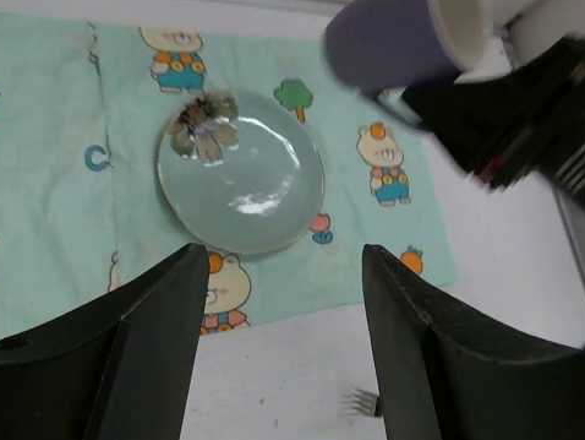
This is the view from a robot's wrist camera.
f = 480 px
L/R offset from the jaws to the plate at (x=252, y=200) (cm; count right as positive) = -4.9
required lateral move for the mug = right
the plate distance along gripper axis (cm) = 26.7
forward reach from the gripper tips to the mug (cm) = 19.3
